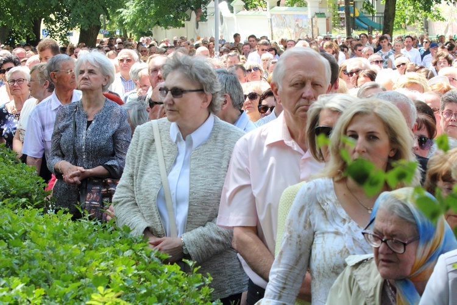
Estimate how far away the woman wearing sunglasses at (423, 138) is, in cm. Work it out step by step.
Edges: (427, 115), (421, 156)
Actual size ≈ 31.0 cm
Size in pixels = √((427 - 421)² + (156 - 115)²) = 41 px
Focal length ≈ 1140 px
Distance = focal length × actual size / size in pixels = 1140 × 31.0 / 41 = 862.0 cm
